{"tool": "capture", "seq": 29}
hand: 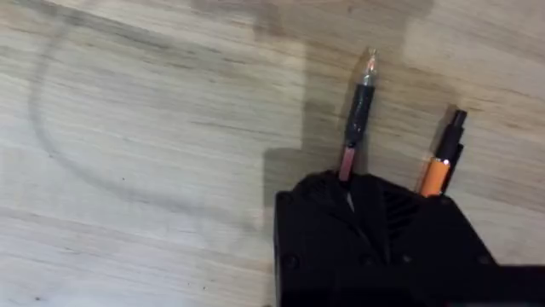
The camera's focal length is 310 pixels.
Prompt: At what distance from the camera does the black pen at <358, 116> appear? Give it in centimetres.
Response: Approx. 19.7 cm.

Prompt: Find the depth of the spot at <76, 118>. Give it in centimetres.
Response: Approx. 19.1 cm.

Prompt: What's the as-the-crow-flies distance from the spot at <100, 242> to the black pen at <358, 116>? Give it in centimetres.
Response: Approx. 19.8 cm.

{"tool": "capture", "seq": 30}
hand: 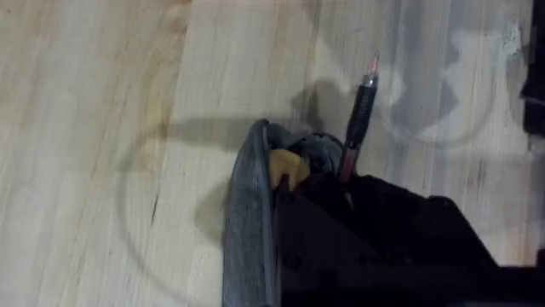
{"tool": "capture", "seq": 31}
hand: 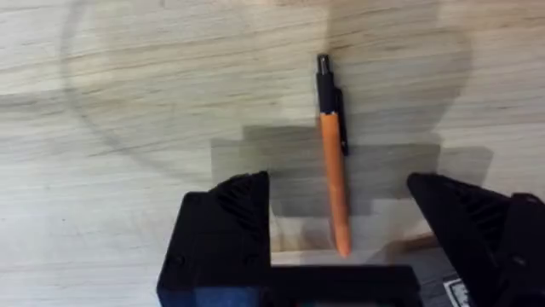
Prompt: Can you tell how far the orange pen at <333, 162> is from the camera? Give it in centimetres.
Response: Approx. 19.7 cm.

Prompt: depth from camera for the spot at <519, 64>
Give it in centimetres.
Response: Approx. 17.6 cm.

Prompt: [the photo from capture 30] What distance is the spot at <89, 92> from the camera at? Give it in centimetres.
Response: Approx. 31.2 cm.

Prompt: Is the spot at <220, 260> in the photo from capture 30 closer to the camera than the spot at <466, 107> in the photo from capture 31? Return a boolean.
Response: False

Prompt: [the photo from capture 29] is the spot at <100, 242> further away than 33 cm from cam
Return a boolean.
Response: False

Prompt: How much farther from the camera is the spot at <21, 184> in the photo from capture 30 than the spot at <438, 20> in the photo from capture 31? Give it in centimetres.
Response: 13.2 cm.

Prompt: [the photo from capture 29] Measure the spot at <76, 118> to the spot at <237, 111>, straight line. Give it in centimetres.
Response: Approx. 9.9 cm.

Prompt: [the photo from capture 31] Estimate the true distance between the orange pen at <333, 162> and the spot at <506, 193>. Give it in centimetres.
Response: Approx. 12.3 cm.

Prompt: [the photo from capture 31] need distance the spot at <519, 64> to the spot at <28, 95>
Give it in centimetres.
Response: Approx. 29.5 cm.

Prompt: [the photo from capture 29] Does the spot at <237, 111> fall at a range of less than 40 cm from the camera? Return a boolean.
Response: True

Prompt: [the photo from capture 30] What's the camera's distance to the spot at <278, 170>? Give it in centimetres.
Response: Approx. 25.9 cm.

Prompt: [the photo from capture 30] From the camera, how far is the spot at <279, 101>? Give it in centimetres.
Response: Approx. 32.6 cm.

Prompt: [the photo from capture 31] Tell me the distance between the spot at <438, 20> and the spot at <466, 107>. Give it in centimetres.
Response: Approx. 5.5 cm.

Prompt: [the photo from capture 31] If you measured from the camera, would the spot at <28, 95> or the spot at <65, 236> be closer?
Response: The spot at <28, 95>.

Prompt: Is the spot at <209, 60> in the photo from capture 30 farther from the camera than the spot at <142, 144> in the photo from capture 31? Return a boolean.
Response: True

